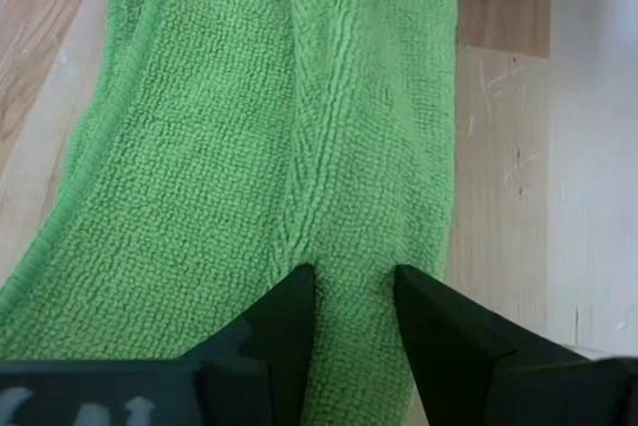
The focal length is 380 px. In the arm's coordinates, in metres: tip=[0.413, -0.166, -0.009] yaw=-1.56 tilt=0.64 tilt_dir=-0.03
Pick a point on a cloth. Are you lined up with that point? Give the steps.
Cloth: at (346, 263)
Where the gripper would land, going straight down: (351, 283)
Offset right in the image ≈ -0.002 m
Offset up in the image ≈ 0.006 m
Image right, in the arm's axes = (cos(yaw), sin(yaw)) = (cos(-1.56), sin(-1.56)) = (0.011, -1.000)
Image up, in the arm's axes = (-sin(yaw), cos(yaw)) = (1.000, 0.011)
Move = offset right × image right + offset up × image up = -0.002 × (0.011, -1.000) + 0.006 × (1.000, 0.011) = (0.006, 0.002) m
New position = tip + move = (0.413, -0.166) + (0.006, 0.002) = (0.419, -0.164) m
Length of the move = √(0.006² + 0.002²) = 0.006 m
Lined up (within 0.02 m)? 0.006 < 0.02, so yes
